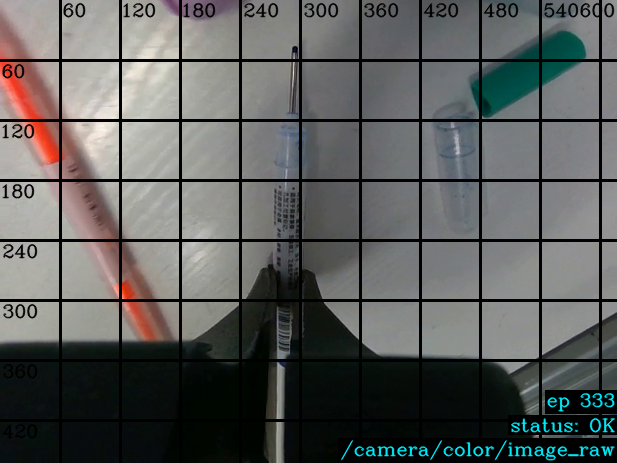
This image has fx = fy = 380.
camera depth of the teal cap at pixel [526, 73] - 11.5 centimeters
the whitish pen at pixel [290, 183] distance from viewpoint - 12.4 centimeters
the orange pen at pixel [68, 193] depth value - 12.6 centimeters
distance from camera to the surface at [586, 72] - 12.2 centimeters
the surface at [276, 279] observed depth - 13.4 centimeters
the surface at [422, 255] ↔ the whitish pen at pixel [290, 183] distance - 6.6 centimeters
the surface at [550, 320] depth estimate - 18.0 centimeters
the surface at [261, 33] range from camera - 11.0 centimeters
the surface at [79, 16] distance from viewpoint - 10.4 centimeters
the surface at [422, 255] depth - 15.4 centimeters
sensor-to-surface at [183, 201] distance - 13.5 centimeters
